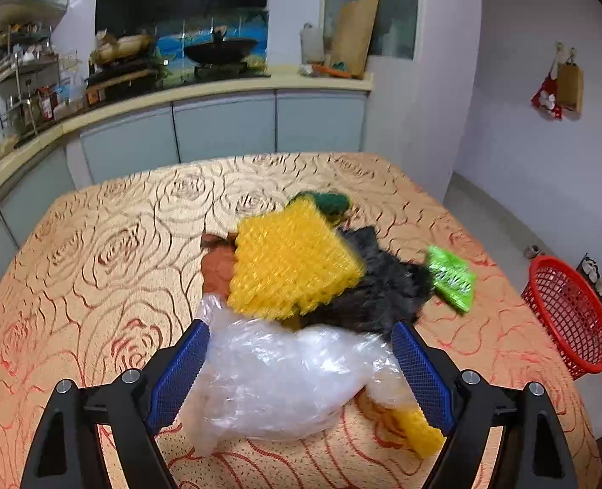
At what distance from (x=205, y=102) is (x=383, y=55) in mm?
676

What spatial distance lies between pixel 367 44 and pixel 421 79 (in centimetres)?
31.3

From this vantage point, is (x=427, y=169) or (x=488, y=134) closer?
(x=427, y=169)

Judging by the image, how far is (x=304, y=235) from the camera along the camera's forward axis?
5.83 inches

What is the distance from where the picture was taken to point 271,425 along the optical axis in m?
0.095

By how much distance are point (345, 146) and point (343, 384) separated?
3.510 feet

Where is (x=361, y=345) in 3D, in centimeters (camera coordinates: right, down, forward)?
(3.1, 5.1, 12.4)

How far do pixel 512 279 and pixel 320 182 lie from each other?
4.830 ft

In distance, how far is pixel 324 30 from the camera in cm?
107.4

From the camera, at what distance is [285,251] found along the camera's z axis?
0.462 feet

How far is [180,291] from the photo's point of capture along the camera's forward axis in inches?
8.07

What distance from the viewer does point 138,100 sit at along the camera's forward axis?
2.139 feet

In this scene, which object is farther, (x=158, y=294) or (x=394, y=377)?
(x=158, y=294)

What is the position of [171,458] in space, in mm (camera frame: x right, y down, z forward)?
(-78, 126, 103)

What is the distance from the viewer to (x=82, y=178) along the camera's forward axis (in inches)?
27.82

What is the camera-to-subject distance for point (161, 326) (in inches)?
6.97

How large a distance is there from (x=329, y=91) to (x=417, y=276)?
0.931 m

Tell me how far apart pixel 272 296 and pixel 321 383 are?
46 millimetres

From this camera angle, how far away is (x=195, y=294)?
8.03 inches

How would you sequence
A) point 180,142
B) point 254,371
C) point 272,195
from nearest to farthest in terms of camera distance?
1. point 254,371
2. point 272,195
3. point 180,142

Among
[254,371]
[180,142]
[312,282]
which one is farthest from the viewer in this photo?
[180,142]

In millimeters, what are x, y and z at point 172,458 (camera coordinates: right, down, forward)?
(-77, 126, 103)

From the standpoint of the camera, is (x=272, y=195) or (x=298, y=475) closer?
(x=298, y=475)
